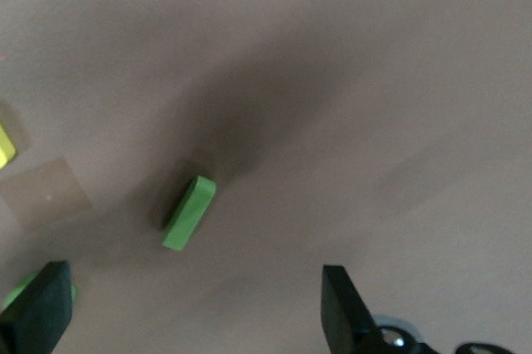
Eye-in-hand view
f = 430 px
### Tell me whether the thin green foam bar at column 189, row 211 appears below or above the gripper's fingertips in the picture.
above

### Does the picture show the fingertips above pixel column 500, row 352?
yes

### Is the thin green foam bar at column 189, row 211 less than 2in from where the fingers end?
yes

